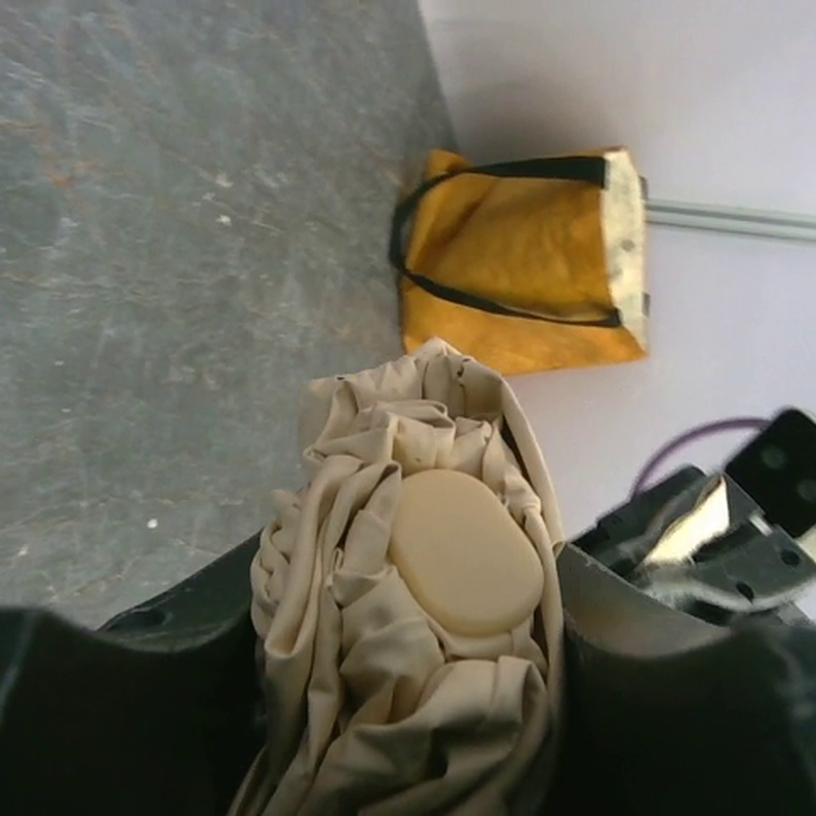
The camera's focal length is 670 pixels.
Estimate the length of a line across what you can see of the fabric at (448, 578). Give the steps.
True size ≈ 4.1 cm
Edge pixels: (252, 578), (556, 578)
Apparent size = 556 − 252 = 304 px
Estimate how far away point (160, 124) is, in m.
0.36
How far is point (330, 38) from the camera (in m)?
0.52
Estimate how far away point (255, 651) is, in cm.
7.3
